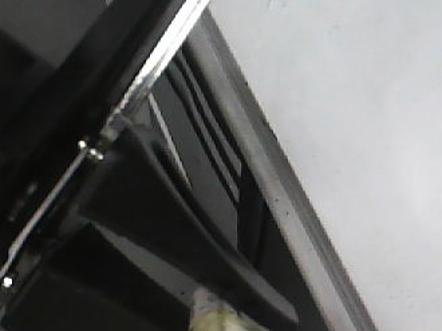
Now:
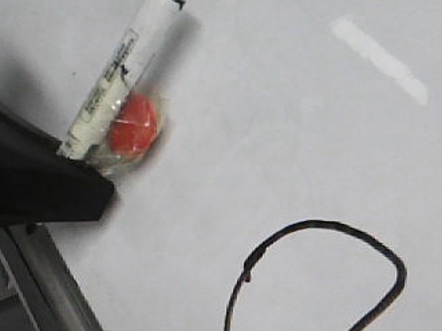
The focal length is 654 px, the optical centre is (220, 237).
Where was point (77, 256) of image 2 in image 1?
[277, 105]
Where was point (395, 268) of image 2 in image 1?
out of view
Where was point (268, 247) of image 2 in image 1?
out of view
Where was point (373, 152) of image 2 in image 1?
out of view
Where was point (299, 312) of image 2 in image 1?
out of view
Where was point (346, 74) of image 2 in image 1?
out of view
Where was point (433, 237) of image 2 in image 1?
out of view
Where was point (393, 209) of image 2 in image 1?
out of view
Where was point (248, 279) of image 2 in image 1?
out of view
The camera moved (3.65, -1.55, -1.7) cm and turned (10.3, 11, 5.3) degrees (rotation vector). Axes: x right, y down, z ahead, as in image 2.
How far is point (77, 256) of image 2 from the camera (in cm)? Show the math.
In image 1: (277, 105)
Lens distortion: small
With the camera's turn undone = (277, 105) rotated by (-10.3, -11, -5.3) degrees = (144, 225)
Disparity in x = 144 - 77 = 67 px
Pixels from centre = 144 - 220 = -76 px
Depth = (focal length * move right - pixels from centre * move ahead) / disparity = (654 * 3.65 - (-76) * (-1.7)) / 67 = (2387.1 - 129.2) / 67 = 2257.9 / 67 = 33.7 cm
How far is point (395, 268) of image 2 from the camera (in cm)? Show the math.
In image 1: out of view, so can't triangulate
Estimated depth ≈ 22.7 cm
